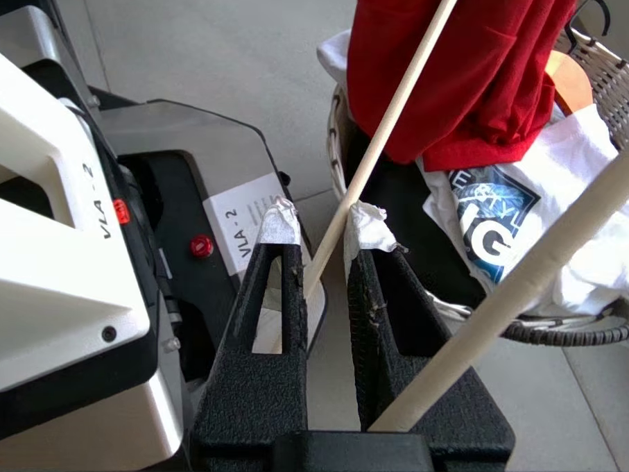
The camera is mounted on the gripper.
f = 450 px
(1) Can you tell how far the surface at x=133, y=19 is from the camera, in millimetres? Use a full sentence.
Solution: The distance from the camera to the surface at x=133, y=19 is 912 millimetres.
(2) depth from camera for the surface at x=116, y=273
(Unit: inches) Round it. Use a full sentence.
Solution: The camera is separated from the surface at x=116, y=273 by 12 inches.
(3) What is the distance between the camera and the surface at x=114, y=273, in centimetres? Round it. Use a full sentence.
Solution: From the lens, the surface at x=114, y=273 is about 30 centimetres away.
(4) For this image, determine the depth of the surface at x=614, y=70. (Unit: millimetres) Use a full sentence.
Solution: Along the camera's viewing axis, the surface at x=614, y=70 is 522 millimetres out.
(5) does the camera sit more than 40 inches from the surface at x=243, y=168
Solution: No.
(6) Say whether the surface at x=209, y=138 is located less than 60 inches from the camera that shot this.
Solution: Yes.
